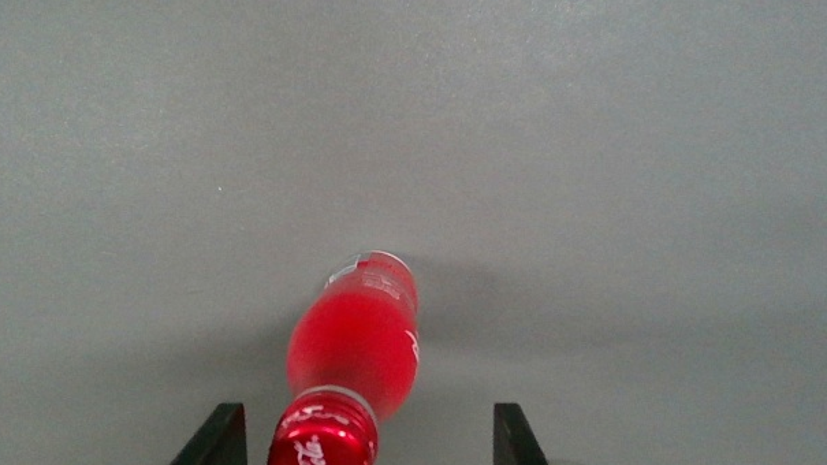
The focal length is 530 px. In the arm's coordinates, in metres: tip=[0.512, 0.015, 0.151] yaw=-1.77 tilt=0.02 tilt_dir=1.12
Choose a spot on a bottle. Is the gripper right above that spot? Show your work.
Bottle: pixel (350, 361)
Where the gripper would land: (362, 421)
Error right in the picture ~ -0.004 m
Error up in the picture ~ 0.015 m
Picture right, in the arm's axes = (cos(yaw), sin(yaw)) = (cos(-1.77), sin(-1.77)) = (-0.198, -0.980)
Picture up, in the arm's axes = (-sin(yaw), cos(yaw)) = (0.980, -0.198)
Move = error right * picture right + error up * picture up = -0.004 * (-0.198, -0.980) + 0.015 * (0.980, -0.198) = (0.015, 0.001) m
Goal = tip + move = (0.512, 0.015) + (0.015, 0.001) = (0.527, 0.016) m
Distance to move = sqrt(0.015**2 + 0.001**2) = 0.015 m
Lined up (within 0.02 m)? 0.015 < 0.02, so yes
